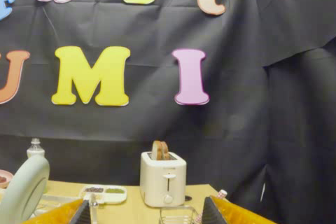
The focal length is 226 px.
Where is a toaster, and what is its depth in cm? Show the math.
Pixel: (164, 178)
Endpoints: (140, 179), (185, 179)
Size in the image = 185 - 140 = 45 px
Actual size ≈ 13.4 cm
Distance from the camera = focal length · actual size / size in the image = 226 · 13.4 / 45 = 67.3 cm
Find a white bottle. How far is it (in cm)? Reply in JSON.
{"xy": [35, 148], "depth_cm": 66.5}
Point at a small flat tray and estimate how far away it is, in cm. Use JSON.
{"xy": [105, 194], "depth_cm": 68.2}
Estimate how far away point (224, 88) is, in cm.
105.1
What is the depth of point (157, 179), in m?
0.621
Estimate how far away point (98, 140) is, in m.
0.934
